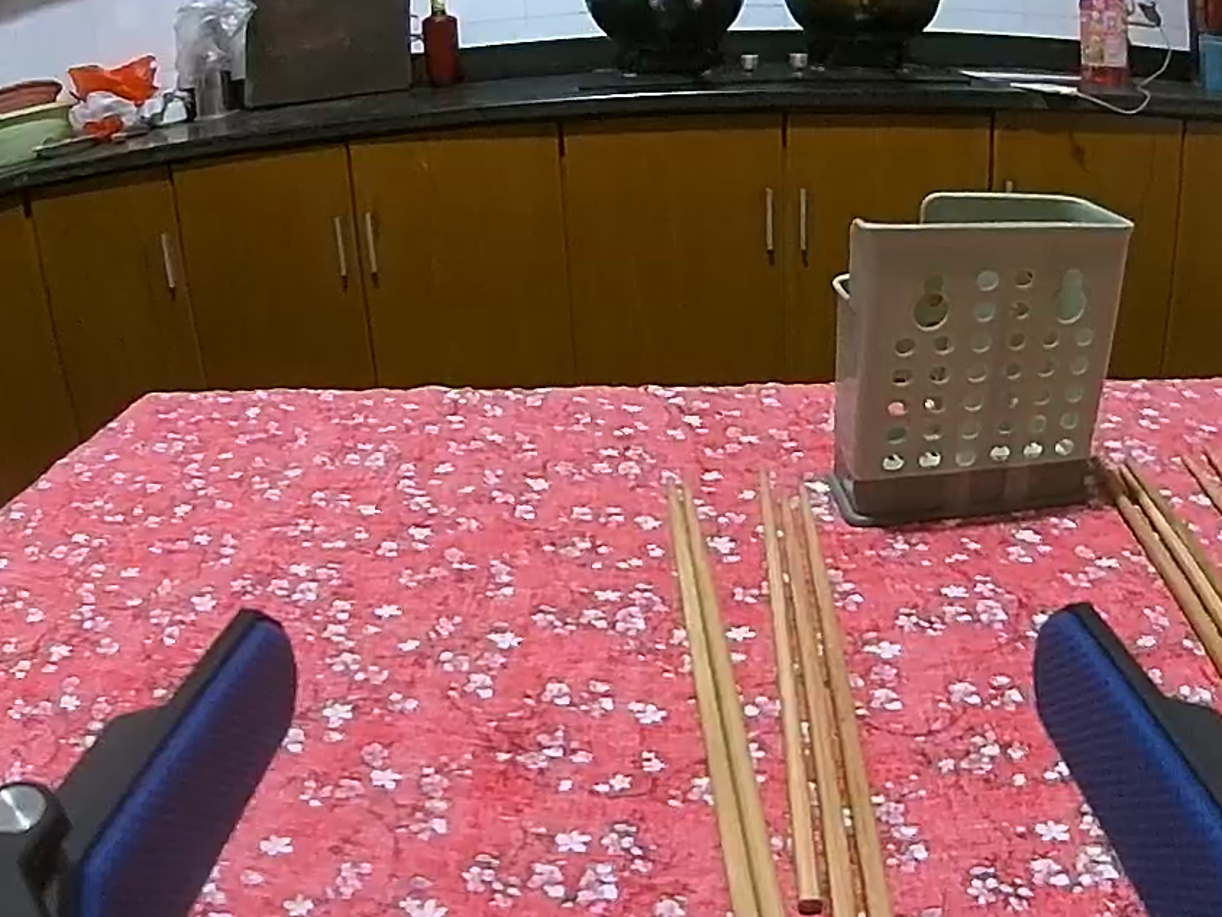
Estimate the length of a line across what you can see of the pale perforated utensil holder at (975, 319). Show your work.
True size: about 16.0 cm
Edges: (983, 193), (983, 516)
Size in pixels = 516 - 193 = 323 px
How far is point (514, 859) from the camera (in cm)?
23.5
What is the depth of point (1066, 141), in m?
1.490
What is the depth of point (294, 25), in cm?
187.3
